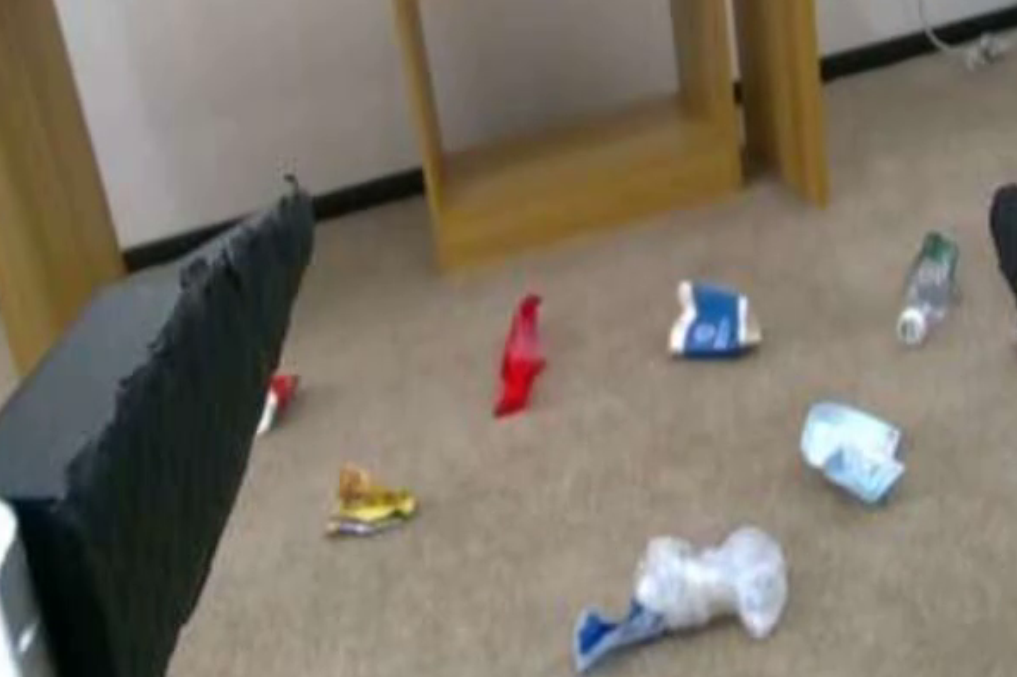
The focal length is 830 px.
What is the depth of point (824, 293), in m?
1.181
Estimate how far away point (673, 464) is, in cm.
92.9
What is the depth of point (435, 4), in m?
1.876
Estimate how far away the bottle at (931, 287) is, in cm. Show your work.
Physical size ≈ 14.4 cm
Opposite edges: (918, 345), (943, 234)
Size in the image = √((943 − 918)² + (345 − 234)²) = 114 px
Depth = focal length × physical size ÷ size in the image = 830 × 14.4 ÷ 114 = 104.8 cm
